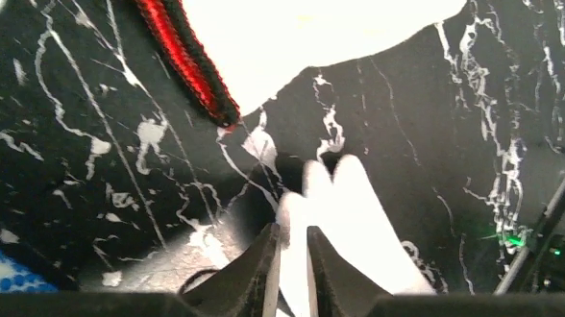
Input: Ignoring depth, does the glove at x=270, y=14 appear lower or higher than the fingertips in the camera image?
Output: Higher.
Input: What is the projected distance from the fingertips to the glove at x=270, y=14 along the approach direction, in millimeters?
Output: 67mm.
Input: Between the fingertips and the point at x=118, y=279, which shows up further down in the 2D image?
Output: The point at x=118, y=279.
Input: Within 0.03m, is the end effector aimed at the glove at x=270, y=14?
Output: No.
